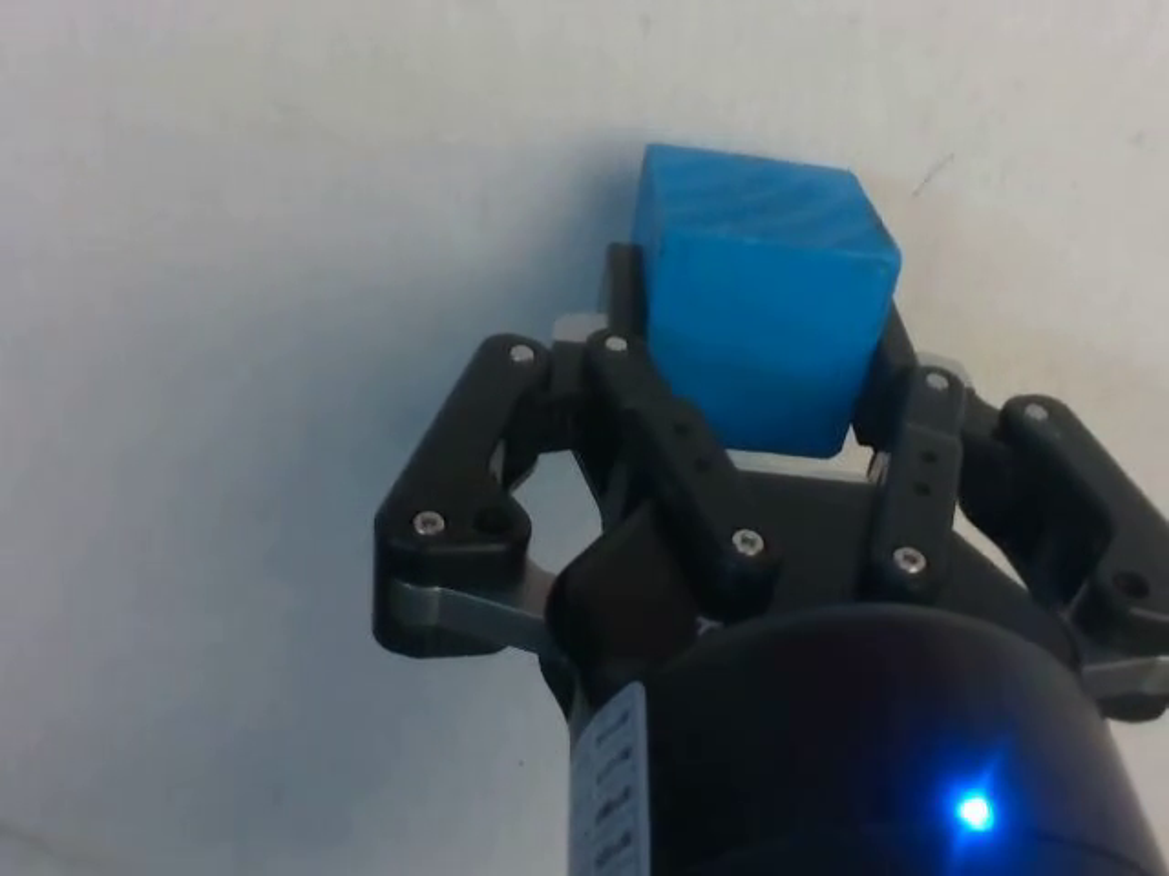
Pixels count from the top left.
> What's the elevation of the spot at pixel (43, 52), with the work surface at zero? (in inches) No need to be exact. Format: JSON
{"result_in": 0}
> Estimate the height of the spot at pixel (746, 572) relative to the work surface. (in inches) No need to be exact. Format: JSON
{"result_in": 7}
